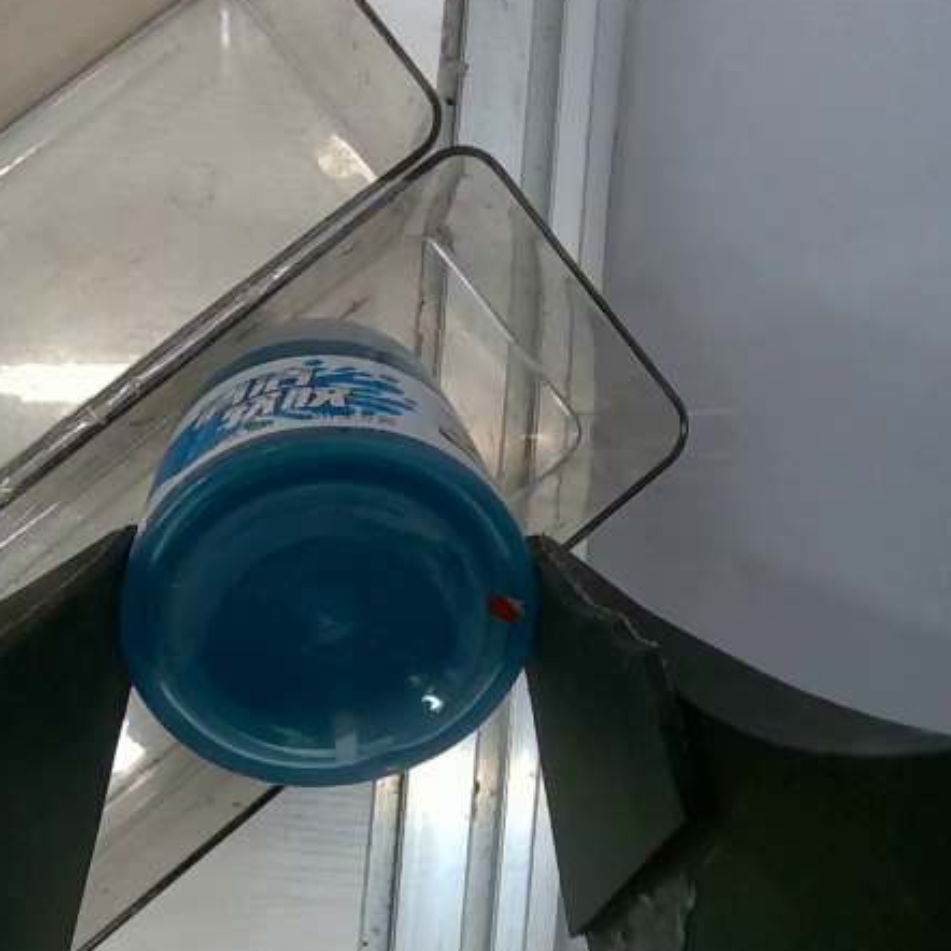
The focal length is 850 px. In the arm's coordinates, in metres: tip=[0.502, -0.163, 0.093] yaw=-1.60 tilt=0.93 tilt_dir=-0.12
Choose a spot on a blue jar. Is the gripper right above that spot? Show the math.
Blue jar: pixel (323, 547)
Going straight down, the gripper lands at: (335, 555)
Error right in the image ≈ -0.003 m
Error up in the image ≈ 0.003 m
Image right, in the arm's axes = (cos(yaw), sin(yaw)) = (cos(-1.60), sin(-1.60)) = (-0.029, -1.000)
Image up, in the arm's axes = (-sin(yaw), cos(yaw)) = (1.000, -0.029)
Move = error right × image right + error up × image up = -0.003 × (-0.029, -1.000) + 0.003 × (1.000, -0.029) = (0.003, 0.003) m
New position = tip + move = (0.502, -0.163) + (0.003, 0.003) = (0.505, -0.160) m
Length of the move = √(0.003² + 0.003²) = 0.004 m
Lined up (within 0.02 m)? 0.004 < 0.02, so yes
